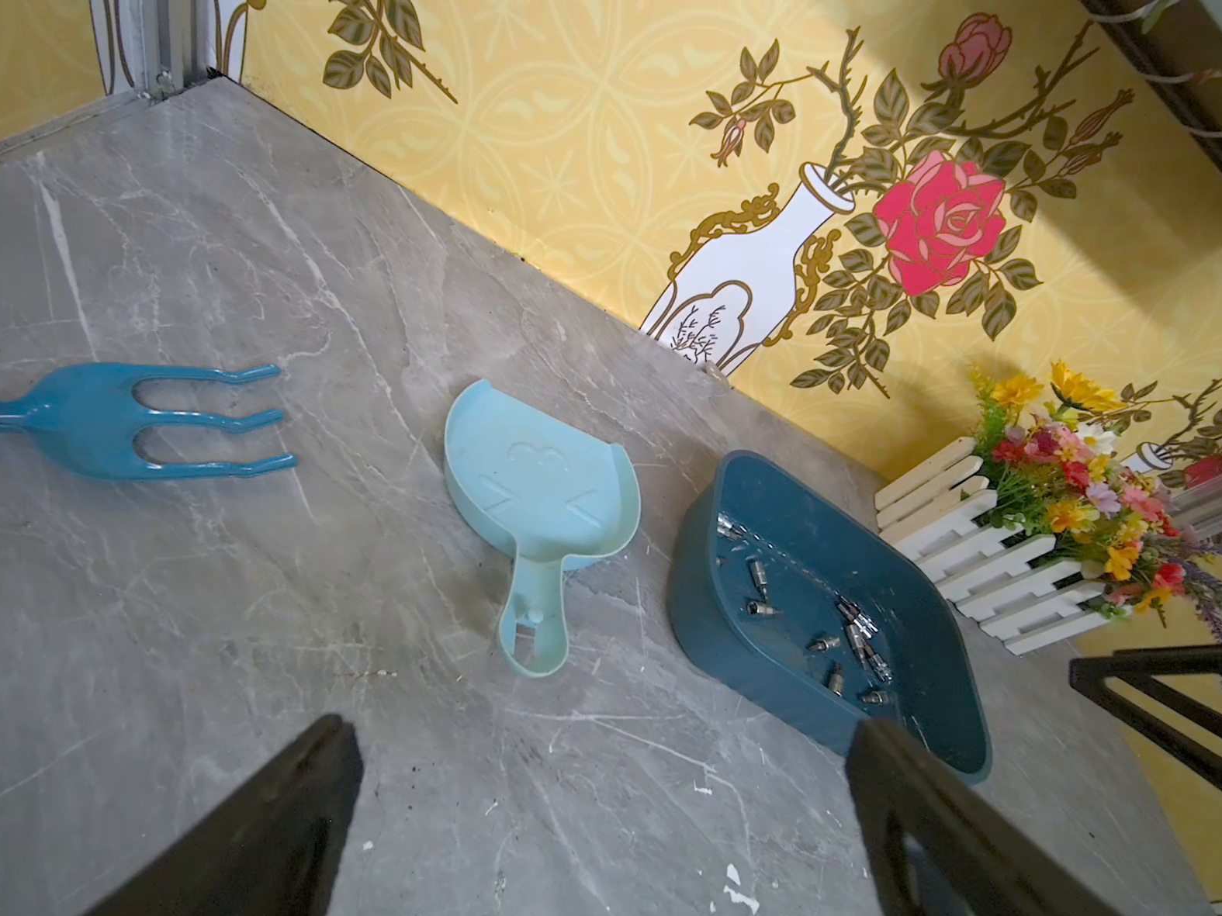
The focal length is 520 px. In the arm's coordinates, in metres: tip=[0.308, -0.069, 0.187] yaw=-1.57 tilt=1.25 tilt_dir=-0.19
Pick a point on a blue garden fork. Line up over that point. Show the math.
Blue garden fork: at (82, 415)
Where the gripper would land: (377, 860)
Gap right in the image: about -0.176 m
Gap up in the image: about 0.146 m
Image right, in the arm's axes = (cos(yaw), sin(yaw)) = (cos(-1.57), sin(-1.57)) = (0.001, -1.000)
Image up, in the arm's axes = (-sin(yaw), cos(yaw)) = (1.000, 0.001)
Move = gap right * image right + gap up * image up = -0.176 * (0.001, -1.000) + 0.146 * (1.000, 0.001) = (0.146, 0.176) m
Target = tip + move = (0.308, -0.069) + (0.146, 0.176) = (0.454, 0.107) m
Distance to move = sqrt(0.146^2 + 0.176^2) = 0.229 m
Lined up before moving (within 0.02 m)? 0.229 >= 0.02, so no
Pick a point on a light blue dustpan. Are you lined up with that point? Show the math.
Light blue dustpan: at (542, 486)
Where the gripper would land: (377, 860)
Gap right in the image: about 0.058 m
Gap up in the image: about 0.205 m
Image right, in the arm's axes = (cos(yaw), sin(yaw)) = (cos(-1.57), sin(-1.57)) = (0.001, -1.000)
Image up, in the arm's axes = (-sin(yaw), cos(yaw)) = (1.000, 0.001)
Move = gap right * image right + gap up * image up = 0.058 * (0.001, -1.000) + 0.205 * (1.000, 0.001) = (0.205, -0.058) m
Target = tip + move = (0.308, -0.069) + (0.205, -0.058) = (0.513, -0.127) m
Distance to move = sqrt(0.205^2 + (-0.058)^2) = 0.213 m
Lined up (within 0.02 m)? 0.213 >= 0.02, so no
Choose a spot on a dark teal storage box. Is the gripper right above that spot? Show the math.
Dark teal storage box: at (822, 554)
Where the gripper would land: (377, 860)
Gap right in the image: about 0.311 m
Gap up in the image: about 0.213 m
Image right, in the arm's axes = (cos(yaw), sin(yaw)) = (cos(-1.57), sin(-1.57)) = (0.001, -1.000)
Image up, in the arm's axes = (-sin(yaw), cos(yaw)) = (1.000, 0.001)
Move = gap right * image right + gap up * image up = 0.311 * (0.001, -1.000) + 0.213 * (1.000, 0.001) = (0.213, -0.311) m
Target = tip + move = (0.308, -0.069) + (0.213, -0.311) = (0.521, -0.380) m
Distance to move = sqrt(0.213^2 + (-0.311)^2) = 0.377 m
Lined up (within 0.02 m)? 0.377 >= 0.02, so no
